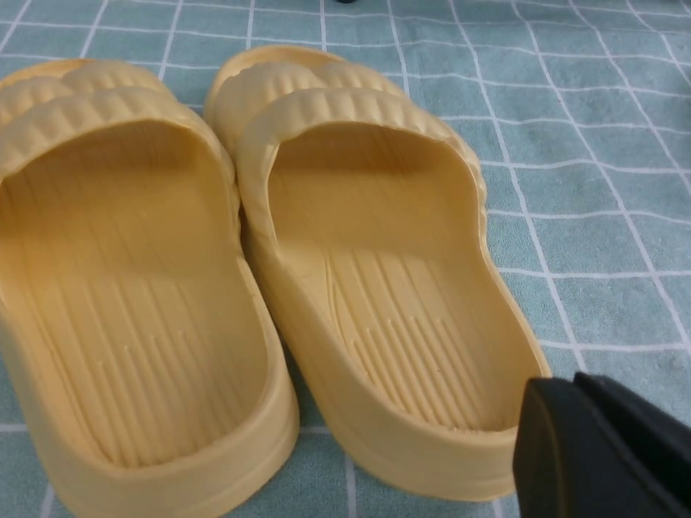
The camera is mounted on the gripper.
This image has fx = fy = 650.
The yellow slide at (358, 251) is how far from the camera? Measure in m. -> approximately 0.270 m
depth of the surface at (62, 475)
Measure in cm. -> approximately 18.6 cm
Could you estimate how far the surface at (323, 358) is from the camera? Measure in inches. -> approximately 8.7 in
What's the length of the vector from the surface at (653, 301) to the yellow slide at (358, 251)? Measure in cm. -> approximately 13.2 cm
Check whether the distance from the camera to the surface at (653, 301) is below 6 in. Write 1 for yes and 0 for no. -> 0
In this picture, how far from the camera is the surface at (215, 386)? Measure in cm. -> approximately 21.7 cm
